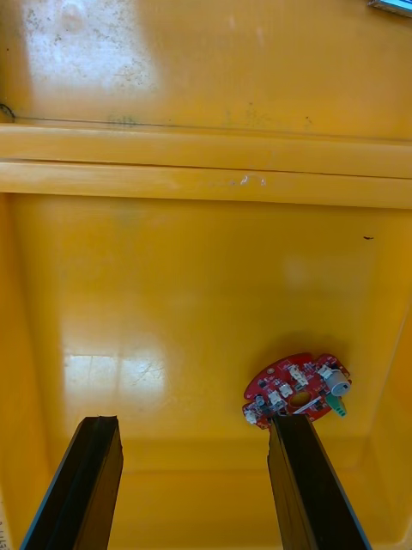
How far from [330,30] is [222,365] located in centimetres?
24.6

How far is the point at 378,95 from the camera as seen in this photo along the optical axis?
0.702 ft

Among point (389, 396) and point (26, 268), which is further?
point (389, 396)

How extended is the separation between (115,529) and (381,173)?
338mm

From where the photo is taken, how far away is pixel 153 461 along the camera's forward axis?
0.32m

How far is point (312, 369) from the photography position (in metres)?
0.27

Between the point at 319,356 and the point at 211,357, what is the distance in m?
0.09

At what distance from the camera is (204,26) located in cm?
19.7

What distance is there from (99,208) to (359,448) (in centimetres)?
32.5

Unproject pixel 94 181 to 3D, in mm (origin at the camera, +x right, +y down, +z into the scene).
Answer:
(-50, -41, 164)

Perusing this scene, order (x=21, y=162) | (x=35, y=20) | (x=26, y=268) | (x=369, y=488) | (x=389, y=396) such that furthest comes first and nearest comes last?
(x=369, y=488) → (x=389, y=396) → (x=26, y=268) → (x=35, y=20) → (x=21, y=162)

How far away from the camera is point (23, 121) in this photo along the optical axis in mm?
209

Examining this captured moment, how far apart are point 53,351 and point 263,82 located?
0.815ft

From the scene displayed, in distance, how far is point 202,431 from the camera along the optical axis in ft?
1.00

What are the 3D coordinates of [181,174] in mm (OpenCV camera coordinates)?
(-8, -45, 164)

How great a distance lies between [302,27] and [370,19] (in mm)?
41

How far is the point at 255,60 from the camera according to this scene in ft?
0.67

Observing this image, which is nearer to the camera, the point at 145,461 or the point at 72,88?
the point at 72,88

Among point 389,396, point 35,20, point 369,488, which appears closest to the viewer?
point 35,20

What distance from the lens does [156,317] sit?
26.2cm

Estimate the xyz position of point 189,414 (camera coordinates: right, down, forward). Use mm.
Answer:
(-8, 131, 298)

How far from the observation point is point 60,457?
1.025 ft

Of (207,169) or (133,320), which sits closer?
(207,169)
